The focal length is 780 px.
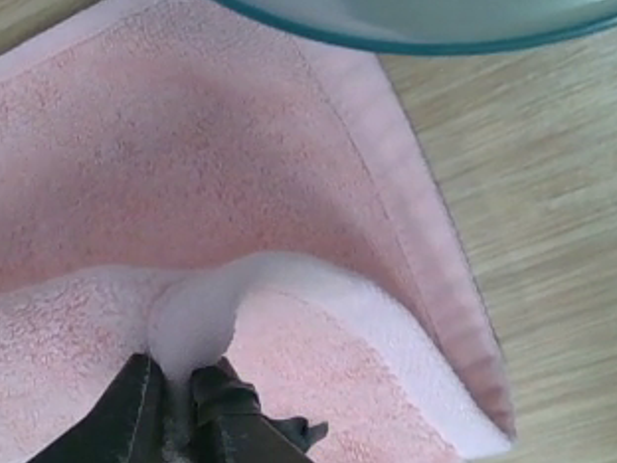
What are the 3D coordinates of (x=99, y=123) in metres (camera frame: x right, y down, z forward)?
(-0.060, -0.031, 0.220)

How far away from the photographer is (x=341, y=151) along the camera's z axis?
0.219m

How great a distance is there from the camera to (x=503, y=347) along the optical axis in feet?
0.796

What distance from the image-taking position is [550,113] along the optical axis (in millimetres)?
213

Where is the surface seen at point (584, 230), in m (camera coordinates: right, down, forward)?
(0.075, 0.000, 0.226)

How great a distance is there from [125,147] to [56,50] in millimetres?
33

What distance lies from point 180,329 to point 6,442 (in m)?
0.135

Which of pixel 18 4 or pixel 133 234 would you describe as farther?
pixel 133 234

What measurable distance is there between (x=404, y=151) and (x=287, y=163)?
0.032 meters

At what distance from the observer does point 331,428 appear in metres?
0.244

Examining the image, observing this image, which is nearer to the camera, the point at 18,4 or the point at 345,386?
the point at 18,4

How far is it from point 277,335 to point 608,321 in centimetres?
9.5

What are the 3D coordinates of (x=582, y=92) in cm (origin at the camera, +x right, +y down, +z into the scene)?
(6.8, -3.5, 21.1)

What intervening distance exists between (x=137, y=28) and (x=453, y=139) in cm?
9.0

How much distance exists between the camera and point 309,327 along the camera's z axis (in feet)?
0.745

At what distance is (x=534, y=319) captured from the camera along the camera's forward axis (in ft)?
0.780

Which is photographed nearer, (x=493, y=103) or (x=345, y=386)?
(x=493, y=103)

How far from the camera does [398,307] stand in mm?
228

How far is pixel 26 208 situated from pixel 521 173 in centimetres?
14.4

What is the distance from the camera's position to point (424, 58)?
208mm

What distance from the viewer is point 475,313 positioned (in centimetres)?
23.6
